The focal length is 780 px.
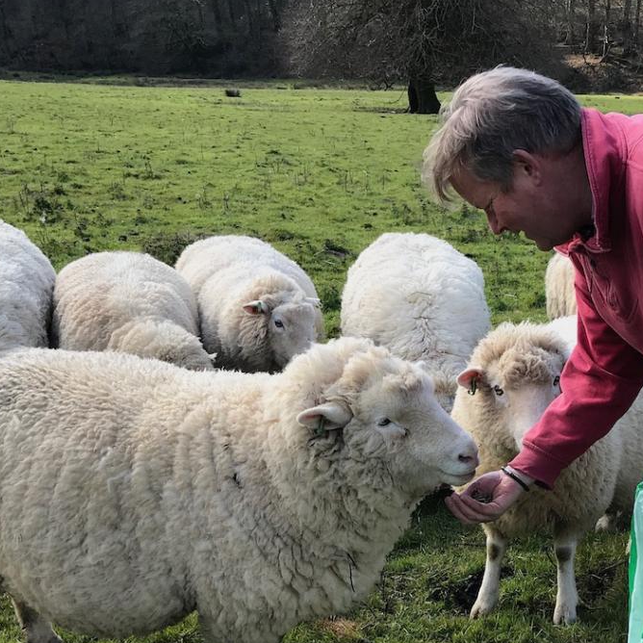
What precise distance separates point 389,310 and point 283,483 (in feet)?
11.8

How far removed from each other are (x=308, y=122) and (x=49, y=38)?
50124 millimetres

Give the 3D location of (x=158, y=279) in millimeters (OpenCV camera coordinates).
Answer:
(-1410, -362, 6705)

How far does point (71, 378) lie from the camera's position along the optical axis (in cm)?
341

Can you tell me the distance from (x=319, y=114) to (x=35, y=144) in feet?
37.0

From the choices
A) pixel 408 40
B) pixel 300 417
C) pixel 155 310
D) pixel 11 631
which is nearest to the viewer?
pixel 300 417

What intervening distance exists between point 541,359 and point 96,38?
6711 cm

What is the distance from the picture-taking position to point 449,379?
17.8ft

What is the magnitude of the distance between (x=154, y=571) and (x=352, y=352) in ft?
3.75

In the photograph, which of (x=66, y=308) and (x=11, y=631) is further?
(x=66, y=308)

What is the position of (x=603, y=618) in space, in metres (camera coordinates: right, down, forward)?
(1.44, 1.52, 4.05)

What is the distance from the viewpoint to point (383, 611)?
419 centimetres

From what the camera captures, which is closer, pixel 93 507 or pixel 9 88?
pixel 93 507

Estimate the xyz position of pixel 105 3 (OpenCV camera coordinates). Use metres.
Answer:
(-18.65, -27.45, 66.25)

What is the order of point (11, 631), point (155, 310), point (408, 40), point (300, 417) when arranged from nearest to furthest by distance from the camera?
1. point (300, 417)
2. point (11, 631)
3. point (155, 310)
4. point (408, 40)

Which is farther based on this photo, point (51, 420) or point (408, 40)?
point (408, 40)

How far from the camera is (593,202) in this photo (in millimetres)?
1970

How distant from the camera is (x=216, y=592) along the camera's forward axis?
303 centimetres

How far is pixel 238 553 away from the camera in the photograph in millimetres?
3002

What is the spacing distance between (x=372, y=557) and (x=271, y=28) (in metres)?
65.1

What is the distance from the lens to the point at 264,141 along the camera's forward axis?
19335mm

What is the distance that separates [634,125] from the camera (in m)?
1.97

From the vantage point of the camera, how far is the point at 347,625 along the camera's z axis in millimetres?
4063
